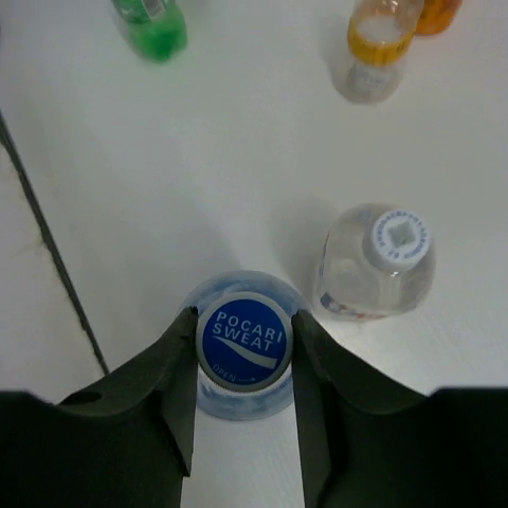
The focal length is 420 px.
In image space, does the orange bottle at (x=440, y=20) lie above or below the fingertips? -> above
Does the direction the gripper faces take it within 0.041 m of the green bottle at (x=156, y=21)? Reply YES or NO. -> NO
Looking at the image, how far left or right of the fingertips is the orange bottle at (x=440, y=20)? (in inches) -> 8 in right
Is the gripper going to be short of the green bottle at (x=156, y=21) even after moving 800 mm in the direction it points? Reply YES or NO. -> NO
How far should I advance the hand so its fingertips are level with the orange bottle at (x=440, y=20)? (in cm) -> 37 cm
